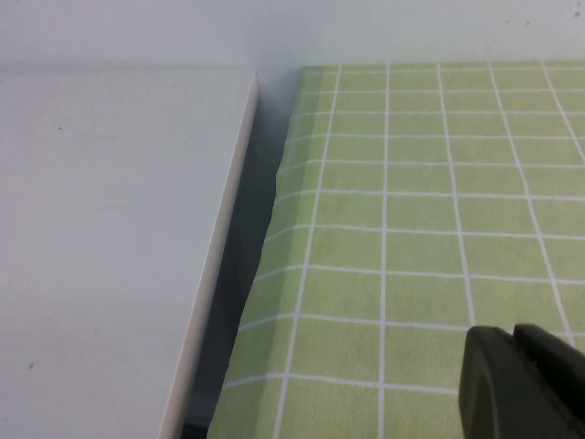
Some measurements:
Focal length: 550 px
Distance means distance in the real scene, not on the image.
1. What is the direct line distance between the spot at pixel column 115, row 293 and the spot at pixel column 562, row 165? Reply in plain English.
I'd say 32.8cm.
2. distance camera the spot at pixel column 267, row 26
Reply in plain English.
Around 55.2cm.
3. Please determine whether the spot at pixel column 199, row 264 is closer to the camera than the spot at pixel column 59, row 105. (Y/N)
Y
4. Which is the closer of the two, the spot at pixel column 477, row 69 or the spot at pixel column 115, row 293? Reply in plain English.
The spot at pixel column 115, row 293 is nearer the lens.
